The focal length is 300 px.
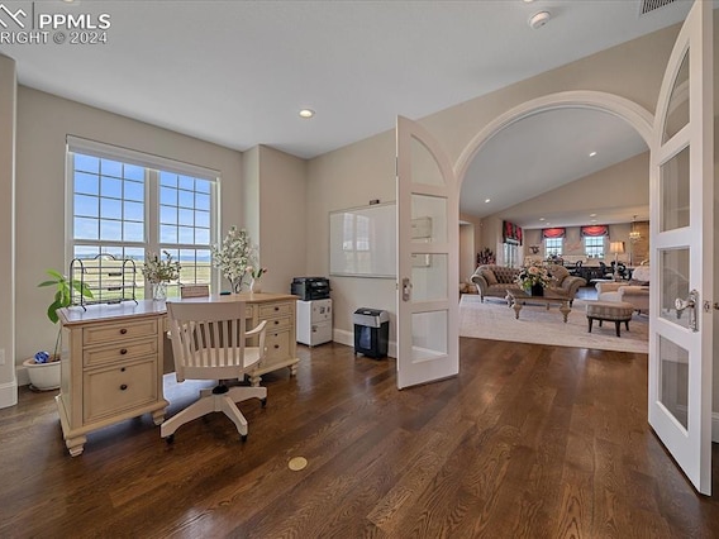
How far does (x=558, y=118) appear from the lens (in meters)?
4.65

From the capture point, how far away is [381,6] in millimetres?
1892

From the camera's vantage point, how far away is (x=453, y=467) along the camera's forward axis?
5.39 ft

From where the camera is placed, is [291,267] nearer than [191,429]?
No

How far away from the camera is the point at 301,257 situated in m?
4.59

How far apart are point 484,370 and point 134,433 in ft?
9.86

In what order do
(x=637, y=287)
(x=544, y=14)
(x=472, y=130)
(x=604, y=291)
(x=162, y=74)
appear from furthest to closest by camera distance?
(x=604, y=291) > (x=637, y=287) > (x=472, y=130) > (x=162, y=74) > (x=544, y=14)

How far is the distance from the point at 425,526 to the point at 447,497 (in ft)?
0.69

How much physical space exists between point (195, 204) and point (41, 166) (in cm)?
141

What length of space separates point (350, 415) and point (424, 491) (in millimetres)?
819

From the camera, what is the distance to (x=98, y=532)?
1.23 metres

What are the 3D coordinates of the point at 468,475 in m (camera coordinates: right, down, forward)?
(0.58, 1.09, 1.58)

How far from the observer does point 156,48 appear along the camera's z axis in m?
2.20

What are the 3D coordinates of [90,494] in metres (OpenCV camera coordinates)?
(-1.30, 1.09, 1.43)

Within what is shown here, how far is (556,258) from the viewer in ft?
39.2

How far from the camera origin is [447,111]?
10.3 feet

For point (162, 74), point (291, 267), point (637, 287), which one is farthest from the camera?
point (637, 287)

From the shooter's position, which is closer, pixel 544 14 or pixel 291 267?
pixel 544 14

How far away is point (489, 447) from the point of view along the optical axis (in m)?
1.82

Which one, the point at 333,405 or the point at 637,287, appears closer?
the point at 333,405

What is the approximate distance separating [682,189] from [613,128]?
5.07 metres

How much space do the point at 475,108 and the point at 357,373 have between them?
2.89m

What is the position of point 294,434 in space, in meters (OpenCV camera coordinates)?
(-0.43, 1.08, 1.95)
